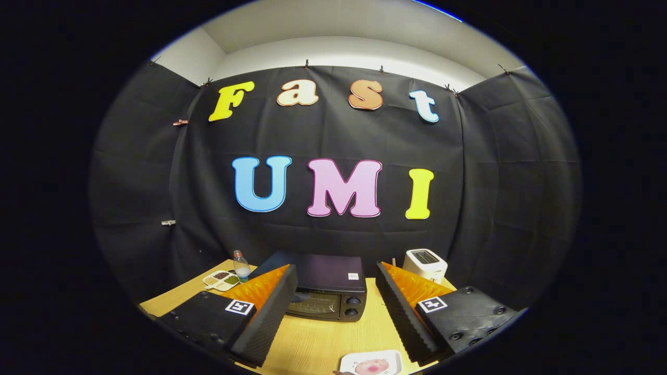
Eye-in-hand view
1. Which is further off, the plastic bottle at (241, 266) or the toaster oven at (328, 294)?
the plastic bottle
2. Which is further off, the divided snack tray at (221, 280) or the spot at pixel (214, 136)?
the spot at pixel (214, 136)
3. Which is further off, the white toaster at (426, 263) or the spot at pixel (441, 230)?
the spot at pixel (441, 230)
4. How far away from the viewer does the spot at pixel (344, 87) sit in cm? Roughly is fine.
~77 centimetres
5. Report the depth value at the spot at pixel (412, 179). Use cm. Roughly is fine.
~80 centimetres
6. In this picture, how far from the camera is the spot at pixel (350, 143) in cm? Roughly is fine.
~79 centimetres
7. what depth is the spot at pixel (404, 120) at
Use cm. Roughly is fine.
~78 centimetres
8. What distance separates the spot at pixel (287, 198) from the camera in cm? Roughly is fine.
~80 centimetres
